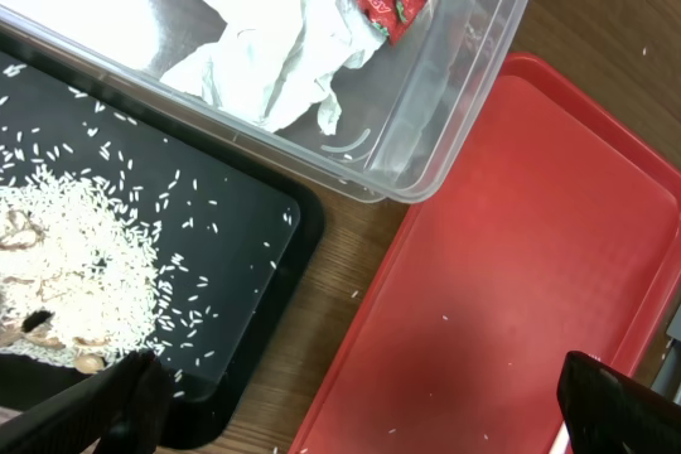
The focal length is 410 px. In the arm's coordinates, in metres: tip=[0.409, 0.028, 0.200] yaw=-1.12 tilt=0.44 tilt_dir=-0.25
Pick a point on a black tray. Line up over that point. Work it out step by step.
Black tray: pixel (269, 212)
Spot straight below the gripper: (277, 240)
Gap right in the image ≈ -0.006 m
Gap up in the image ≈ 0.021 m
Image right, in the arm's axes = (cos(yaw), sin(yaw)) = (cos(-1.12), sin(-1.12)) = (0.436, -0.900)
Image up, in the arm's axes = (-sin(yaw), cos(yaw)) = (0.900, 0.436)
Move = gap right × image right + gap up × image up = -0.006 × (0.436, -0.900) + 0.021 × (0.900, 0.436) = (0.016, 0.015) m
Goal = tip + move = (0.409, 0.028) + (0.016, 0.015) = (0.425, 0.043) m
Length of the move = √(0.016² + 0.015²) = 0.022 m
Lined up before the move (within 0.02 m)? 0.022 ≥ 0.02, so no
